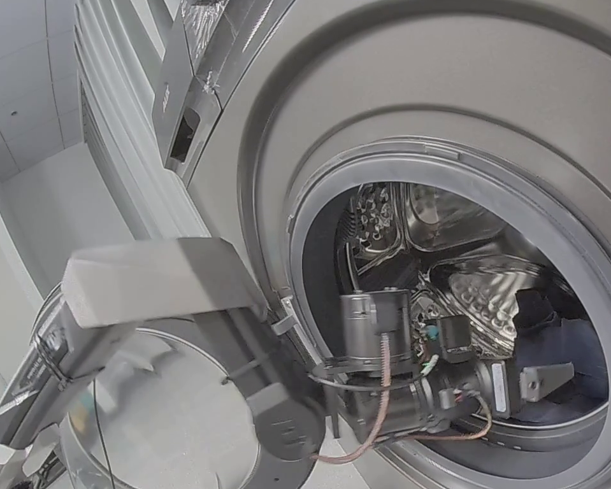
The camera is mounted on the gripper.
**Need the camera-distance difference: the spot at pixel 282,125 minus the spot at pixel 470,64.**
12.5 cm.

**camera to the open door located at 161,452 distance pls**
40.7 cm.

**Please determine whether the spot at pixel 230,118 is closer to the camera than the spot at pixel 543,280. Reply YES or NO.**
YES.

**Let me know whether the spot at pixel 471,484 is farther from the camera than 46 cm. Reply YES or NO.**
NO.

